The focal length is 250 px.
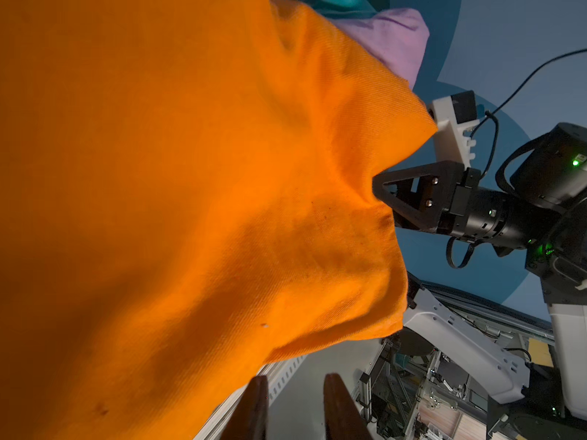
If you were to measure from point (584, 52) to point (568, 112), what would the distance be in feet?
0.28

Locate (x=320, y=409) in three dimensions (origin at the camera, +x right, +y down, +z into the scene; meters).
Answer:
(0.067, 0.441, 0.601)

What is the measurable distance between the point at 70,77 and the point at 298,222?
12.9 cm

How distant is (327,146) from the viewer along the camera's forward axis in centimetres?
19.5

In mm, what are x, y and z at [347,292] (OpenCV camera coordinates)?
(44, 55, 197)

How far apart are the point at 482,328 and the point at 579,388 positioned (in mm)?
416

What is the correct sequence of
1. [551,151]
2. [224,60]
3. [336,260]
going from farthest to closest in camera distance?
1. [551,151]
2. [336,260]
3. [224,60]

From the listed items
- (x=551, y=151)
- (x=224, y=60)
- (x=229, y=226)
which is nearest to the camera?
(x=224, y=60)

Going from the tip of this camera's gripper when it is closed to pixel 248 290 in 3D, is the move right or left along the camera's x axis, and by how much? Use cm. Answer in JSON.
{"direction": "left", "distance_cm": 2.7}

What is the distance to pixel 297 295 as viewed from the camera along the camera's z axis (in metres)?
0.16

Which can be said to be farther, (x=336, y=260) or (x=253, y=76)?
(x=336, y=260)

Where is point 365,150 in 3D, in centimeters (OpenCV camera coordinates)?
(6.0, -5.4, 20.6)

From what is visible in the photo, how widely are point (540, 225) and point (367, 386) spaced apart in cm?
69.1

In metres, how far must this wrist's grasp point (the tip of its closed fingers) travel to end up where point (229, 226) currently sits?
0.07

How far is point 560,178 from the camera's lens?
224mm

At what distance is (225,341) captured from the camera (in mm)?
129

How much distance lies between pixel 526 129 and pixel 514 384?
0.42 metres

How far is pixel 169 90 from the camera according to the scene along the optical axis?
0.09 metres

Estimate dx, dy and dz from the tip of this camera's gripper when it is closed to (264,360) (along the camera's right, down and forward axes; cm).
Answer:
(-2.1, 3.0, 5.9)

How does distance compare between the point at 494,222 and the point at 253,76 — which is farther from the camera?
the point at 494,222

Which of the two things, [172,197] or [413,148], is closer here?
[172,197]

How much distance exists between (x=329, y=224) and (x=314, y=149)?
2.26 inches

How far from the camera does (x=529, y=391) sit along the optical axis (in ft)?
1.15

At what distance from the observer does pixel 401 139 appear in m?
0.23

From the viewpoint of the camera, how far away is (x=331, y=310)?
19.2 cm

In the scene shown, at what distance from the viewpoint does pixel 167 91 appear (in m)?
0.09

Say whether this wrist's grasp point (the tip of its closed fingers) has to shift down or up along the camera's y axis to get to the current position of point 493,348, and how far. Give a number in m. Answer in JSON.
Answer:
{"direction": "down", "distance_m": 0.142}
